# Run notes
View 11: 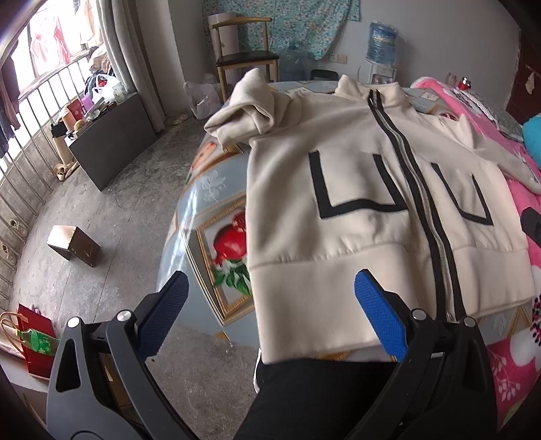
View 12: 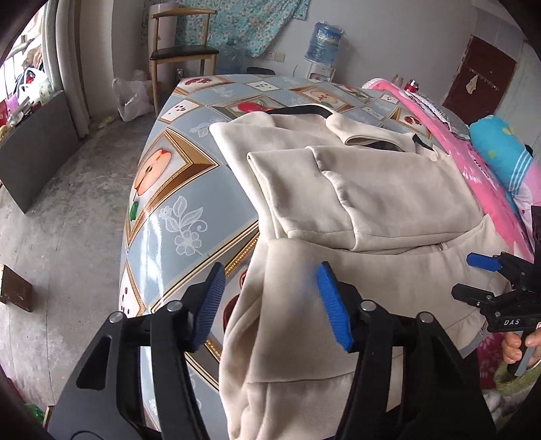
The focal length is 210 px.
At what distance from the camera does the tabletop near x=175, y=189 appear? About 18.5 cm.
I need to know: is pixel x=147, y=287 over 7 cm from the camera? Yes.
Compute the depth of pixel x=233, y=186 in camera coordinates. About 19.8 cm.
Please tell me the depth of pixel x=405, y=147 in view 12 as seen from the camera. About 30.7 cm.
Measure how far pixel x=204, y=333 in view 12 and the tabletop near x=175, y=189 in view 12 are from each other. About 14.8 cm.
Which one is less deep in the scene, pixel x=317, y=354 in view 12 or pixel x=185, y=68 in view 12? Pixel x=317, y=354 in view 12.
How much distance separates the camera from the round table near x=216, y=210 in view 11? About 25.9 cm.
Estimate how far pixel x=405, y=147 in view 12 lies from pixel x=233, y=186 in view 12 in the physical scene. About 31.7 cm.
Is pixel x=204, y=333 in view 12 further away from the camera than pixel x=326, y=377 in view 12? No.
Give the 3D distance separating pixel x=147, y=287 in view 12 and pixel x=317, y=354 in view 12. About 13.1 cm.
